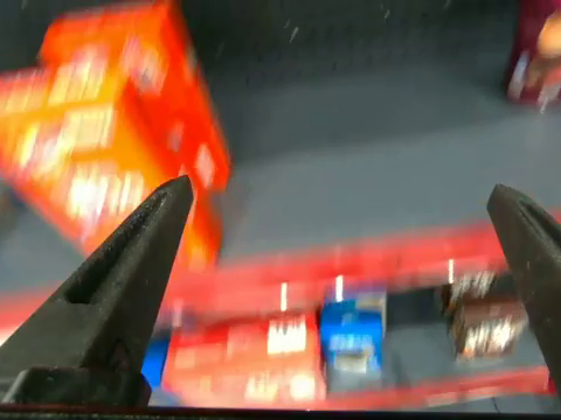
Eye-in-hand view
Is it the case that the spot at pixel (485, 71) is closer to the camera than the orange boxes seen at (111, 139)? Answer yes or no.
no

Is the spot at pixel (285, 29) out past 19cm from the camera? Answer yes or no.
yes

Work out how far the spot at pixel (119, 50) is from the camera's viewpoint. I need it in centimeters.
33.5

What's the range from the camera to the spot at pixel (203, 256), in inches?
13.5

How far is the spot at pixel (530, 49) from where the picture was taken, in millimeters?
382

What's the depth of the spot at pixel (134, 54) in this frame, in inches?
13.0

